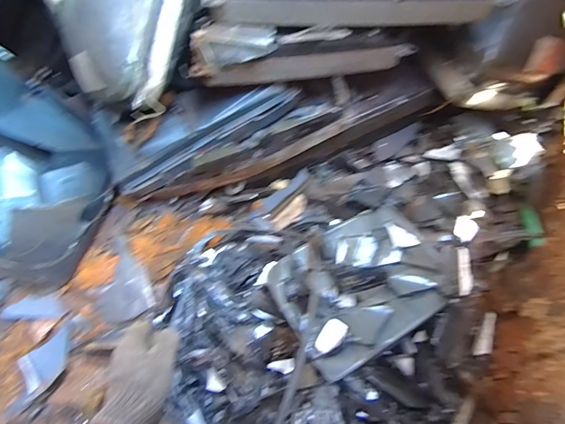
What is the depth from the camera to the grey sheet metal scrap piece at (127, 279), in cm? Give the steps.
Opposite edges: (122, 234), (122, 323)
Real span across the line of sight ~ 17.1 cm
Span in the image = 323 - 234 = 89 px
Focal length ~ 340 px
Distance = focal length * real span / span in the image = 340 * 17.1 / 89 = 65.3 cm
